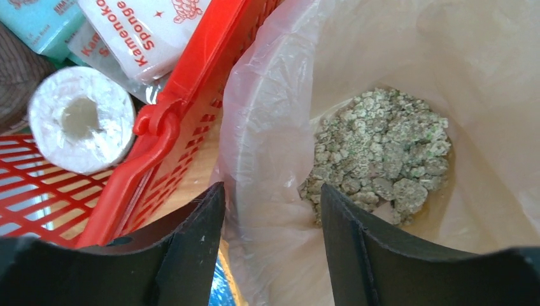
- What would you say the width of the printed roll at x=81, y=111 is? (in cm) Roughly is fine. Just the number.
= 10
- What distance separates the red basket at x=62, y=206 from the printed roll at x=81, y=111? (in cm) Roughly is fine. Just the number.
= 9
- i need the depth for the red basket
(in cm) Roughly is fine. Just the number.
= 25
